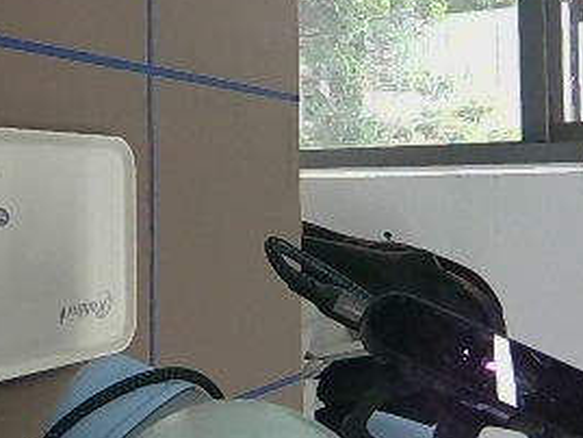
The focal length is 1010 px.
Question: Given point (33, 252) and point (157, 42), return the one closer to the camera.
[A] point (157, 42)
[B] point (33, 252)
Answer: [B]

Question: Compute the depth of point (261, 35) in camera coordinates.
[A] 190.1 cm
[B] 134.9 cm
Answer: [B]

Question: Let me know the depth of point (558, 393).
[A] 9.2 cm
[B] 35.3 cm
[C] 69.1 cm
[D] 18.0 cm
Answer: [B]

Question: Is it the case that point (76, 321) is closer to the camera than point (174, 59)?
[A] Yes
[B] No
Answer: [A]

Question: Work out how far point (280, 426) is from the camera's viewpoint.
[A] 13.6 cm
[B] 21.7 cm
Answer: [B]

